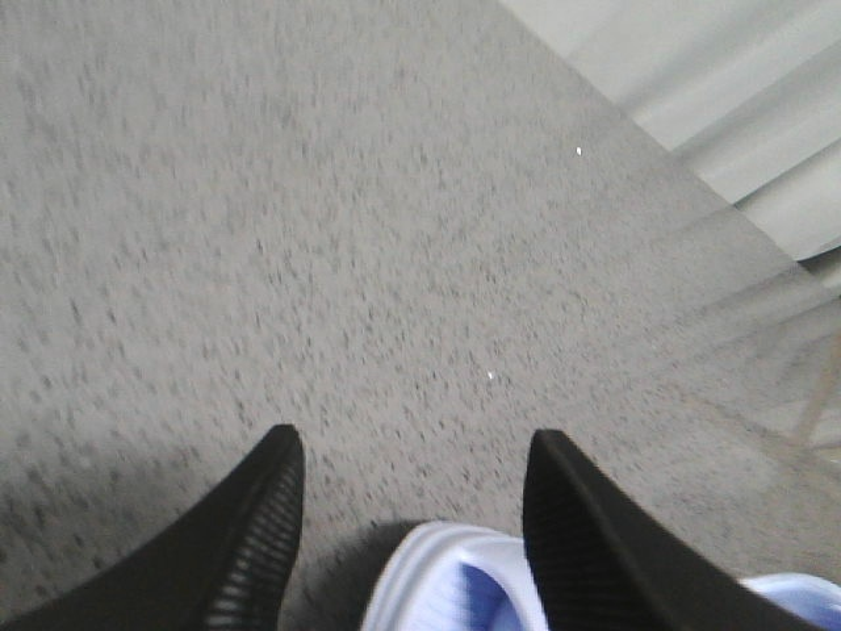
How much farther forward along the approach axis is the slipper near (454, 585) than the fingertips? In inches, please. Roughly 1.6 inches ahead of the tips.
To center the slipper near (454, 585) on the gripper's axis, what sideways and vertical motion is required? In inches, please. Shift 0.4 inches to the right and 2.6 inches down.
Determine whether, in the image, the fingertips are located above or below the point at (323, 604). In the image, the fingertips are above the point at (323, 604).
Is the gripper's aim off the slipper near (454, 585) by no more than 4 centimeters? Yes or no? No
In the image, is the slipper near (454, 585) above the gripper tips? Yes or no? No.
